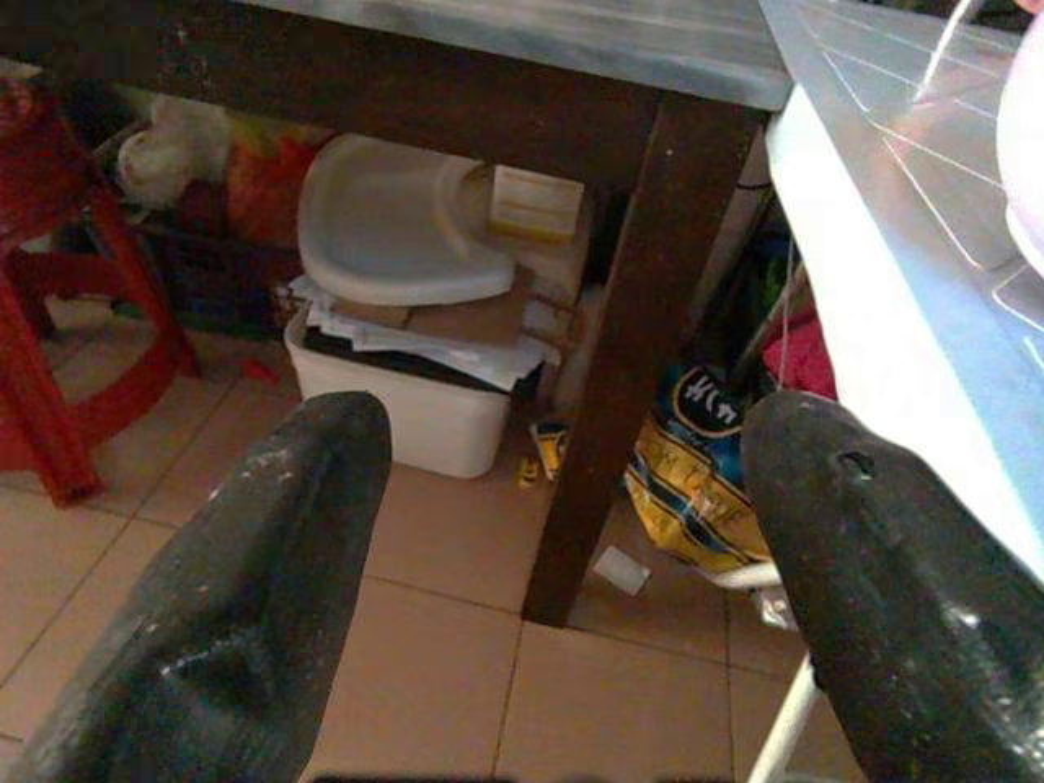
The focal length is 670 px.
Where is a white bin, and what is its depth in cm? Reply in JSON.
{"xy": [447, 428], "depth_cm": 90.6}
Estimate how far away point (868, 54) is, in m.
0.443
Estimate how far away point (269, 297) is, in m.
1.065
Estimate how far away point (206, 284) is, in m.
1.066
